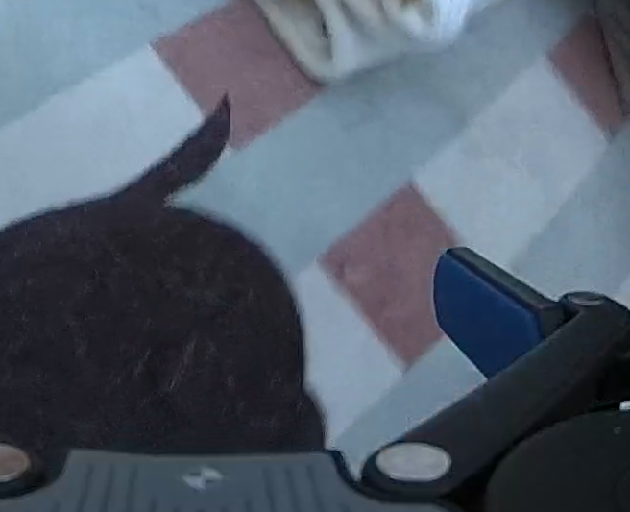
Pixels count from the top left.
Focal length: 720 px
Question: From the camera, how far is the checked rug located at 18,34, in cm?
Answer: 31.9

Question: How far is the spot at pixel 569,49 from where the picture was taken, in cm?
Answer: 45.0

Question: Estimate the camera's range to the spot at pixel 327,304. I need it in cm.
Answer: 35.6

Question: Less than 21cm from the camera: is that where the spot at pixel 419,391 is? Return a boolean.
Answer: false

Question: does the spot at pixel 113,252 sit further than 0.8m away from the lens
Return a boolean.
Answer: false

